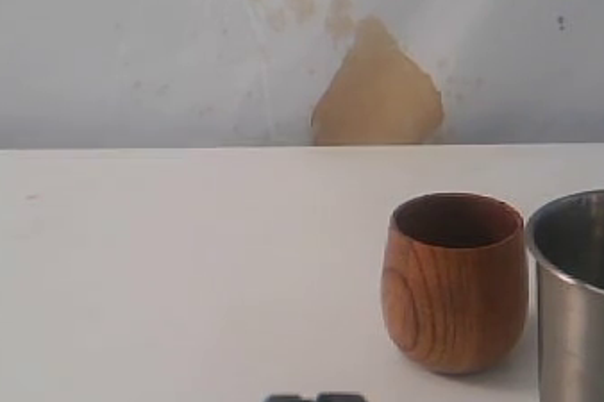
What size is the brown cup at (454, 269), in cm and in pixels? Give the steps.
Real span ≈ 9.1 cm
Edges: (454, 193), (454, 374)
Span in the image = 374 − 193 = 181 px
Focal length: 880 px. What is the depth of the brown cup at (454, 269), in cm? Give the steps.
Depth = focal length × real span ÷ span in the image = 880 × 9.1 ÷ 181 = 44.2 cm
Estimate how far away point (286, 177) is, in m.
0.675
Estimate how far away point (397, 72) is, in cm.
72.4
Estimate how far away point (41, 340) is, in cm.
48.4
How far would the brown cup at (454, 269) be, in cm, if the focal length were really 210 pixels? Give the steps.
Depth = focal length × real span ÷ span in the image = 210 × 9.1 ÷ 181 = 10.6 cm
